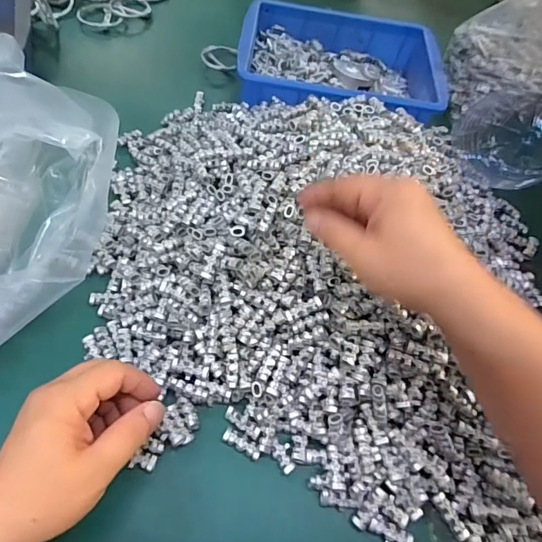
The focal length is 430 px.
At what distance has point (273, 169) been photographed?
38.3 cm

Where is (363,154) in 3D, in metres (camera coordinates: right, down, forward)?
(0.083, -0.106, 0.390)

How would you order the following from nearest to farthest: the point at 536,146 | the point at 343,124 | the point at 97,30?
1. the point at 343,124
2. the point at 536,146
3. the point at 97,30

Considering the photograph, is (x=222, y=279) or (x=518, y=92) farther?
(x=518, y=92)

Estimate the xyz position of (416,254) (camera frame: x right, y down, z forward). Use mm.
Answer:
(79, -10, 245)

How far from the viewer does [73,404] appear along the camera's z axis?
249mm

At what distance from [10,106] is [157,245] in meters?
0.19

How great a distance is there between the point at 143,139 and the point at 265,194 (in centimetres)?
19.4

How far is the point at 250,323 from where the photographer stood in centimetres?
34.6

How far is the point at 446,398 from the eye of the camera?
1.161 feet

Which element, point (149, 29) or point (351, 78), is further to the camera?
point (149, 29)

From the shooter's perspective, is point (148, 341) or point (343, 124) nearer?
point (148, 341)

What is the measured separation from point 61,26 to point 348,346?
57.5 cm

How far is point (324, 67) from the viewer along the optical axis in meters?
0.54

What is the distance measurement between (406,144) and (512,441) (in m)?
0.26

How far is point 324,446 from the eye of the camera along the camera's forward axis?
0.34 m

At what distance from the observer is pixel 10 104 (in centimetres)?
36.9

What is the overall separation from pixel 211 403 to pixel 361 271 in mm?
169

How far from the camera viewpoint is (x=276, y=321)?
1.134 feet

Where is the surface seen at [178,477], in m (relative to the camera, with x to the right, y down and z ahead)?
(-0.066, 0.145, 0.320)

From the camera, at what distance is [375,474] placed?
0.33 metres

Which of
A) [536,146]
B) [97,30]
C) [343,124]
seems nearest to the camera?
[343,124]

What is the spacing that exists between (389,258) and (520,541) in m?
0.24
